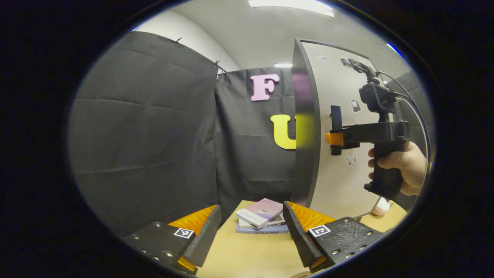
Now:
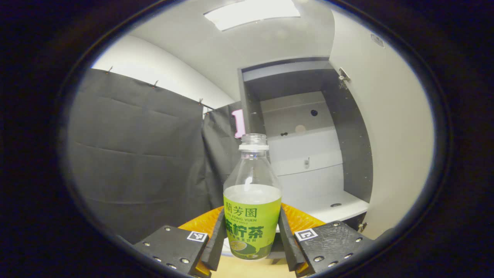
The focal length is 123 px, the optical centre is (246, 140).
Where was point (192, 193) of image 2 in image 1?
[198, 153]
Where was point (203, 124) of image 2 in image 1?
[217, 83]
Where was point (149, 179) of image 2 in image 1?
[156, 135]
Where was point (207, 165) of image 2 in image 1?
[217, 124]
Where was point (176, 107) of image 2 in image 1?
[194, 62]
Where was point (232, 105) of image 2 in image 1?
[250, 70]
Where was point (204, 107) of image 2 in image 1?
[219, 69]
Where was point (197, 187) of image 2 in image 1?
[204, 147]
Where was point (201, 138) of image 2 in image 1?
[213, 97]
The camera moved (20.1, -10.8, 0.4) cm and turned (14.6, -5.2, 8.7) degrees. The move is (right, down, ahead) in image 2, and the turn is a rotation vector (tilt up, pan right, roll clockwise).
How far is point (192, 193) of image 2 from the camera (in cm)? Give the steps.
Same point in image 1: (198, 153)
Lens distortion: too large to triangulate
Depth by eye ≈ 86.8 cm
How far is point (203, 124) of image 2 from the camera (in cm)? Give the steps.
Same point in image 1: (217, 83)
Lens distortion: too large to triangulate
Depth by eye ≈ 127.9 cm
